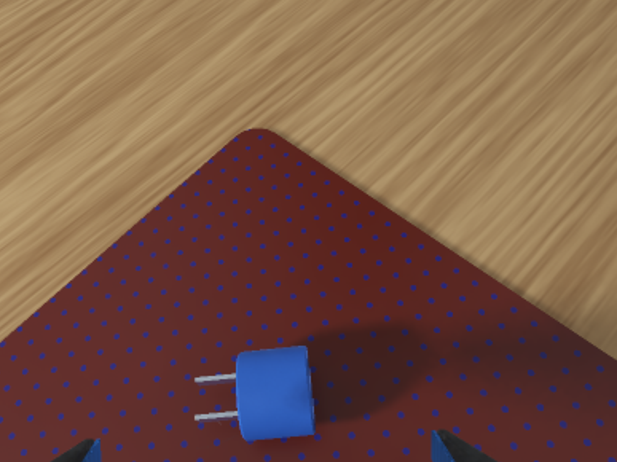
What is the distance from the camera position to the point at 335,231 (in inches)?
8.84

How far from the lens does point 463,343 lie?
0.20 metres

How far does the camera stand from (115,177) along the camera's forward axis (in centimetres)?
24.8

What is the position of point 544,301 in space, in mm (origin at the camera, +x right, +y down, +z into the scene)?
(92, 28, 207)

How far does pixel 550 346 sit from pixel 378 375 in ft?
0.21

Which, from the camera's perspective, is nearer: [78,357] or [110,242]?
[78,357]

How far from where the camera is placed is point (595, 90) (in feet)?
0.85

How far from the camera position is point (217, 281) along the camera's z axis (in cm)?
21.6

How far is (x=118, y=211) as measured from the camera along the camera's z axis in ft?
0.78

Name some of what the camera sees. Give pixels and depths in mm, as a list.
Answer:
- charger (268, 394): 165 mm

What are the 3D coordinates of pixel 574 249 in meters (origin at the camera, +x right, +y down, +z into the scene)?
(0.108, 0.008, 0.218)

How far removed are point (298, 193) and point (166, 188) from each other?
0.06 m

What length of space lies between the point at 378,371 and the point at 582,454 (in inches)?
2.80

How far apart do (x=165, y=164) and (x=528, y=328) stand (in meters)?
0.18

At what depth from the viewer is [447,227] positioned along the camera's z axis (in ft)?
0.74

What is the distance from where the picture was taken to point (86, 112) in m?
0.27
